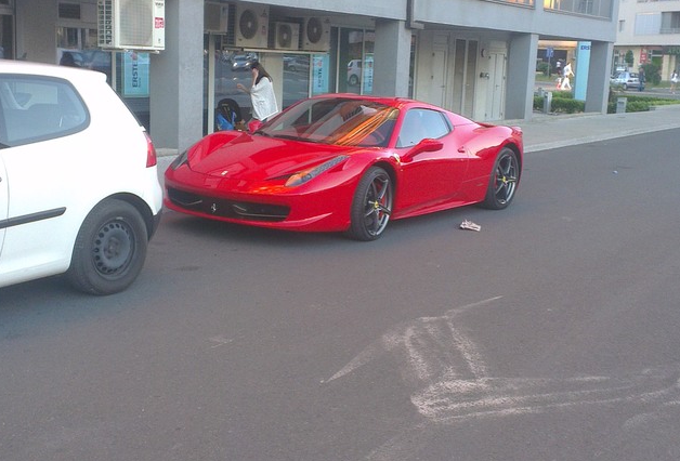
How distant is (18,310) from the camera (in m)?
5.98

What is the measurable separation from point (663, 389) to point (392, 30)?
1397 centimetres

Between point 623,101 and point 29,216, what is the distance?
2998cm

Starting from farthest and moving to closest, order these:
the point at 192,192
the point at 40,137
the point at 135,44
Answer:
1. the point at 135,44
2. the point at 192,192
3. the point at 40,137

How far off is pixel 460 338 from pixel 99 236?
261cm

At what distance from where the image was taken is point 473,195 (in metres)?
10.4

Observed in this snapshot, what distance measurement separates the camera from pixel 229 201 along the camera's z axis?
26.3 feet

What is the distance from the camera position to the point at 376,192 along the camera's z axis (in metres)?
8.62

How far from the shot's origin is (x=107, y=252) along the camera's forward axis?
20.6 feet

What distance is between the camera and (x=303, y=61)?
1955cm

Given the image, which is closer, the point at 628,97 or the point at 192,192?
the point at 192,192

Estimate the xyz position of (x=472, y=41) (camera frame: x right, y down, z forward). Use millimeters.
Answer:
(3715, -5293, 24621)

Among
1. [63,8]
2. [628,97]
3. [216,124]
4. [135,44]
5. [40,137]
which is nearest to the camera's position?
[40,137]

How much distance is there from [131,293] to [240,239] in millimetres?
2064

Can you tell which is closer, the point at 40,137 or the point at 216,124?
the point at 40,137

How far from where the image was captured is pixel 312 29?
18.5 m

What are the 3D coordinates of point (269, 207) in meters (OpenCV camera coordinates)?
(-0.64, -0.21, 7.95)

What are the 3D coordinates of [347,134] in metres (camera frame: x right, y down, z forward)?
(0.07, -0.98, 9.02)

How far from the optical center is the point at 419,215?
10.3 m

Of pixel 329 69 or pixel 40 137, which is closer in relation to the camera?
pixel 40 137

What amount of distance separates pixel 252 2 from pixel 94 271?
8933 mm

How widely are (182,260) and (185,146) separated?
243 inches

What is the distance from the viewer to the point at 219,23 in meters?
16.3
